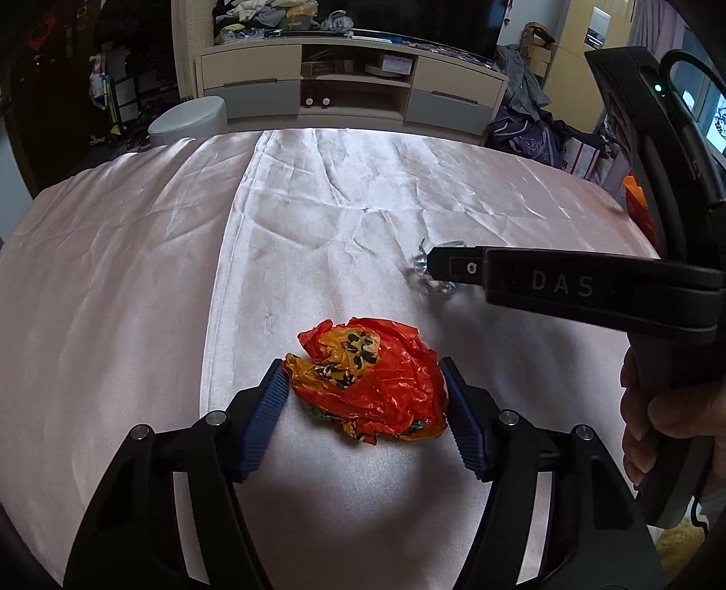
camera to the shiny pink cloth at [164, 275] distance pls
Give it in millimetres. 146 millimetres
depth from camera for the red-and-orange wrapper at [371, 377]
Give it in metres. 0.096 metres
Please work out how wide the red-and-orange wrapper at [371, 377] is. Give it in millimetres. 58 millimetres
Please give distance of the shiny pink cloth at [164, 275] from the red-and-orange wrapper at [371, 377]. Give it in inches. 5.7 inches
